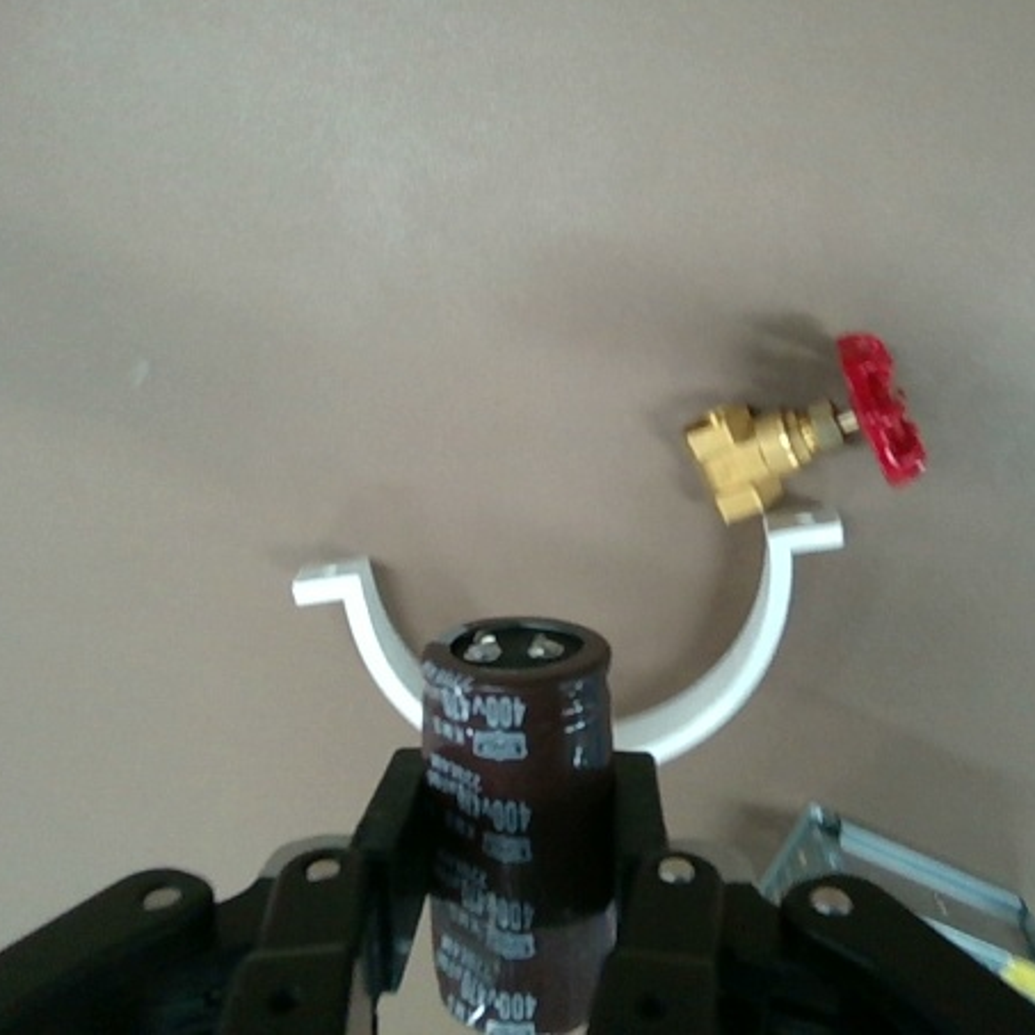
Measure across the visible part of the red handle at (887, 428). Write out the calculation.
Actual size ≈ 4.9 cm
Opposite edges: (854, 334), (907, 481)
Apparent size = √((907 - 854)² + (481 - 334)²) = 156 px
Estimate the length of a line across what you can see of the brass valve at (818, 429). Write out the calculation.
Actual size ≈ 6.8 cm
Opposite edges: (701, 471), (902, 400)
Apparent size = √((902 - 701)² + (471 - 400)²) = 213 px
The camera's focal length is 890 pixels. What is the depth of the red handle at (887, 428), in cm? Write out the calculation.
Distance = focal length · actual size / apparent size = 890 · 4.9 / 156 = 28.0 cm
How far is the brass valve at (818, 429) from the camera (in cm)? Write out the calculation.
Distance = focal length · actual size / apparent size = 890 · 6.8 / 213 = 28.4 cm
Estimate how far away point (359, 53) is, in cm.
29.2
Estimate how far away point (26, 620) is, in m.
0.36
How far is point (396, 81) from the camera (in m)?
0.29
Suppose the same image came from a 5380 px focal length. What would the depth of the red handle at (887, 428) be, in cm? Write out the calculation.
Distance = focal length · actual size / apparent size = 5380 · 4.9 / 156 = 169.0 cm
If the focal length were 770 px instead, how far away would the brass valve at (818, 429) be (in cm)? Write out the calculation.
Distance = focal length · actual size / apparent size = 770 · 6.8 / 213 = 24.6 cm
